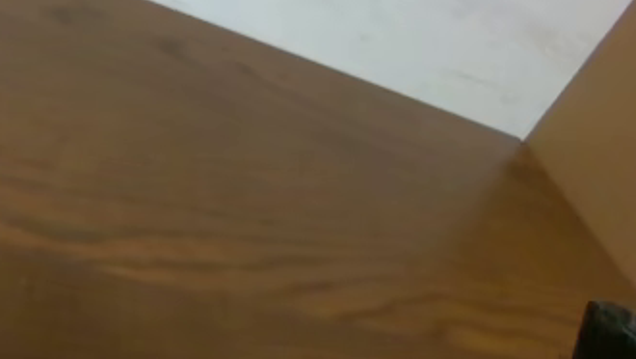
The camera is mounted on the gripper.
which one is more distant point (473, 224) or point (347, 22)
point (347, 22)
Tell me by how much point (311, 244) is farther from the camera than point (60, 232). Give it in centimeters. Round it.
10
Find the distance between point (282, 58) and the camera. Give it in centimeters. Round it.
62
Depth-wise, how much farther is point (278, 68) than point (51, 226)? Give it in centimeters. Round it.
29
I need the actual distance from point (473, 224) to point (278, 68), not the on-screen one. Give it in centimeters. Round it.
23
